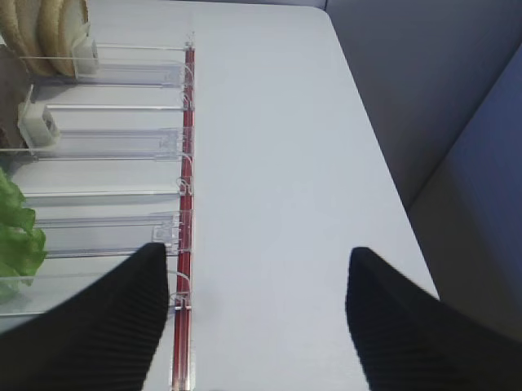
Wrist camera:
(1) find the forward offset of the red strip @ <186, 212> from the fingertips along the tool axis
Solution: Roughly 207 mm
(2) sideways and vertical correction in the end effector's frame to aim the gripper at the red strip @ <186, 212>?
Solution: 65 mm left; 82 mm down
